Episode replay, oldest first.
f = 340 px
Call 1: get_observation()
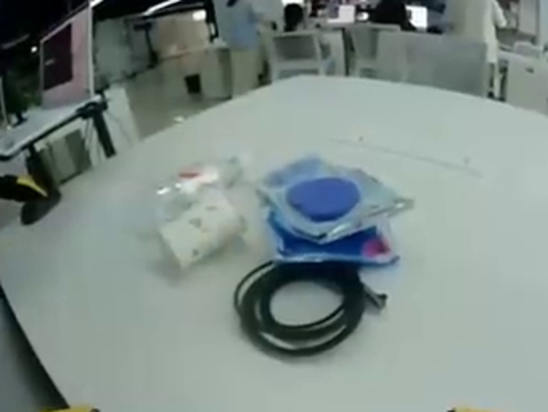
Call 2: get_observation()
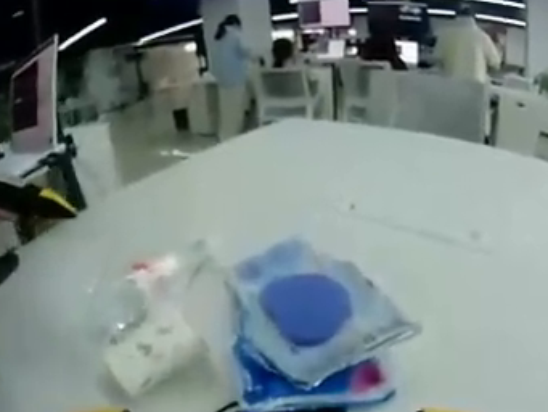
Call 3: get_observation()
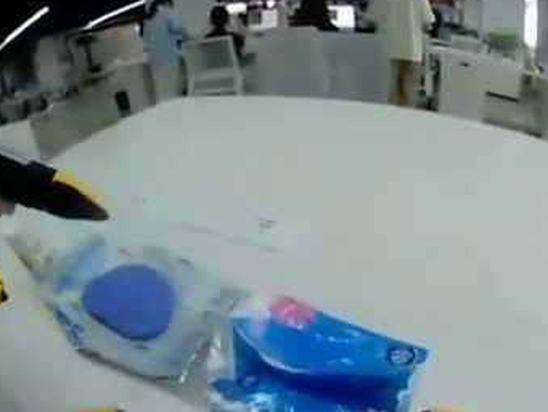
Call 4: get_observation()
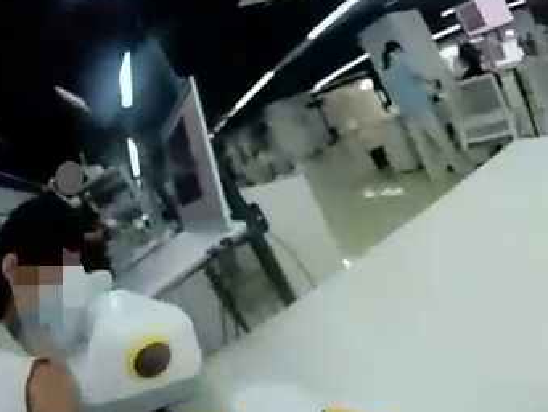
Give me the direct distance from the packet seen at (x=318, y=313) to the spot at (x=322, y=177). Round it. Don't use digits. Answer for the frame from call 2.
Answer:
forty-one centimetres
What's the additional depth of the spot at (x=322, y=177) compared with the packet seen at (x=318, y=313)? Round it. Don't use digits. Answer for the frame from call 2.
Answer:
thirty-eight centimetres
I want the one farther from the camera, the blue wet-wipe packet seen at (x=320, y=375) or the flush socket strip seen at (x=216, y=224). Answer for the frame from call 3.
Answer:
the flush socket strip
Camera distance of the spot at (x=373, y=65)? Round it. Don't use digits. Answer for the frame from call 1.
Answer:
two hundred fifty-two centimetres
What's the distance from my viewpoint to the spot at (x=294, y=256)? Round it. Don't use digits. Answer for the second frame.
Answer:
thirty-nine centimetres
